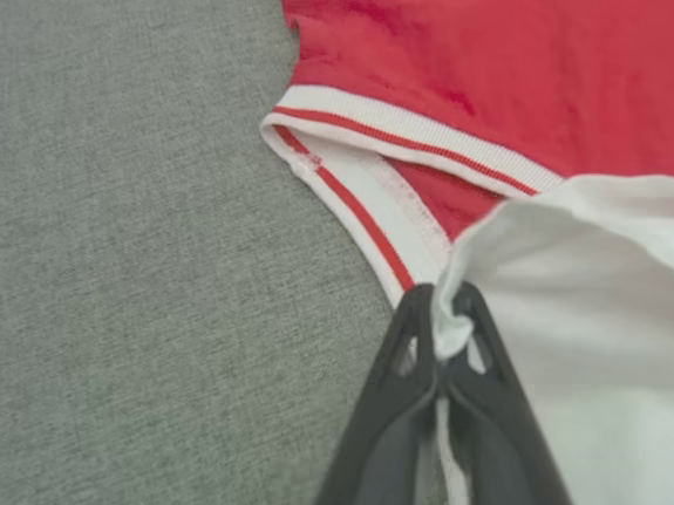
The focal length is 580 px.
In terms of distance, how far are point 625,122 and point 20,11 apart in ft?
0.690

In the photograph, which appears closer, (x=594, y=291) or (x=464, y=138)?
(x=594, y=291)

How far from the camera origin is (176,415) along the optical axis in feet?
0.472

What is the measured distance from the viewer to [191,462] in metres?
0.138

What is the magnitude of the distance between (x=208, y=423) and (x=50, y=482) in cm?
3.9

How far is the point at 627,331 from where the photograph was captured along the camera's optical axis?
0.409 feet

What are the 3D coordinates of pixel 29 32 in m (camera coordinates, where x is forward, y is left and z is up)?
(0.213, 0.105, 0.076)

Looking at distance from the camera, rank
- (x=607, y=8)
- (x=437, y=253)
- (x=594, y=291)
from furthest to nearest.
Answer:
(x=607, y=8) → (x=437, y=253) → (x=594, y=291)

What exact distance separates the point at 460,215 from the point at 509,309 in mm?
33

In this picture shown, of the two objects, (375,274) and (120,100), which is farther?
(120,100)

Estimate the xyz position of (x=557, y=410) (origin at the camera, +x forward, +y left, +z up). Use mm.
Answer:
(126, -50, -36)

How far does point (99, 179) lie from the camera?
17.8cm

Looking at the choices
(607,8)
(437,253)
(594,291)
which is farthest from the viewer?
(607,8)

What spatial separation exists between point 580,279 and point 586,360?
19mm

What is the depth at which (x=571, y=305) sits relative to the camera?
0.420ft

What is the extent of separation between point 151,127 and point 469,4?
0.105 m

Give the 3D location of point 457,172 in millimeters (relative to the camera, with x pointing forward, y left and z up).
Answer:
(154, -33, 22)

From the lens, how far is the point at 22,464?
14.6 centimetres

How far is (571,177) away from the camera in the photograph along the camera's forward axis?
14.4cm

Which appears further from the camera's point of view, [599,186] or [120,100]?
[120,100]

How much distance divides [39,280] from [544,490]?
148 millimetres

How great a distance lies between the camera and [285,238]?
15.9cm

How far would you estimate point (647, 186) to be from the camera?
13.4cm
